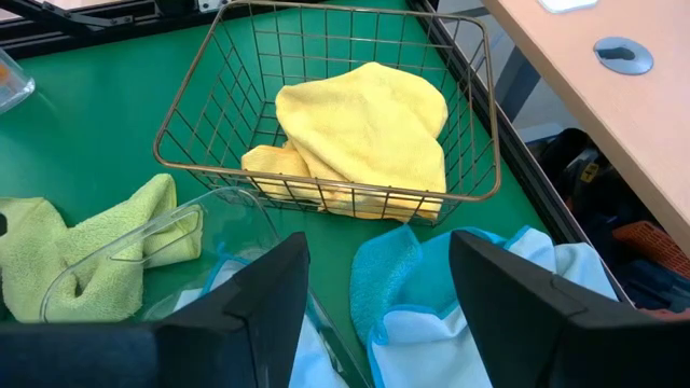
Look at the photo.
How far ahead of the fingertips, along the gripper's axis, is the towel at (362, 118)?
~28.8 cm.
